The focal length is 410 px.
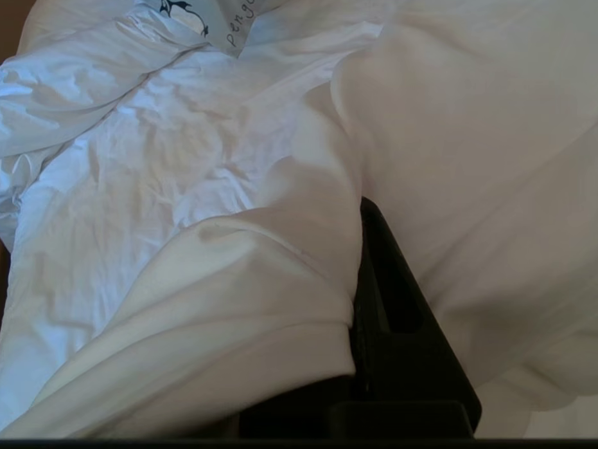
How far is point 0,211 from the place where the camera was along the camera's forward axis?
100.5cm

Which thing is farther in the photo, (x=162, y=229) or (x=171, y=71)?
(x=171, y=71)

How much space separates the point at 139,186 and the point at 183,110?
186 mm

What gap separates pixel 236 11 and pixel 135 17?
267mm

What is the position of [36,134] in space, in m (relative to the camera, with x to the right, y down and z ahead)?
(-0.570, -0.195, 0.887)

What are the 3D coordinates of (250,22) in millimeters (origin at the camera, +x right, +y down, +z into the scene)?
(-90, -374, 756)

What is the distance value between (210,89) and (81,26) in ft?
1.203

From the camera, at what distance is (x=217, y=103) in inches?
31.94

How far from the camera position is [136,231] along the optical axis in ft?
2.358

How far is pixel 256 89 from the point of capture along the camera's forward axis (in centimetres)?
79.0

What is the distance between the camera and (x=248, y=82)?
0.810 meters

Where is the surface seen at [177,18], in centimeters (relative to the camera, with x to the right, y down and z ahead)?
(-23.5, -39.7, 78.8)

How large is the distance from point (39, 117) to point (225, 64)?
0.416 metres

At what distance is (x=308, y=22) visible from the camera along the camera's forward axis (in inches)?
32.86

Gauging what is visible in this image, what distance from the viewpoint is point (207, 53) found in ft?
2.989

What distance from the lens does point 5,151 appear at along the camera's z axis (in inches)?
34.73

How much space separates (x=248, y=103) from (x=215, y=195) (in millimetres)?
207

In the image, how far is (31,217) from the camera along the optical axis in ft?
2.853

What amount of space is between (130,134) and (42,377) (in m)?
0.493
